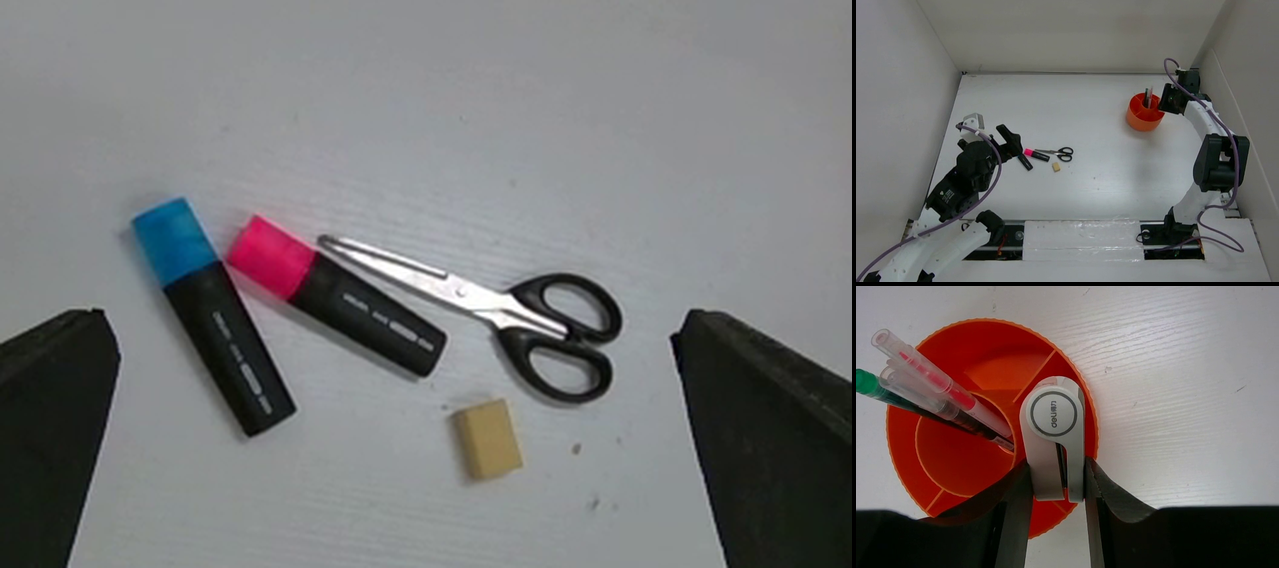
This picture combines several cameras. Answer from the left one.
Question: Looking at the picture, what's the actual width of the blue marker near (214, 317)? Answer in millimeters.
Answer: 24 mm

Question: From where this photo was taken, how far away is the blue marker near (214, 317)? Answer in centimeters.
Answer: 39.0 cm

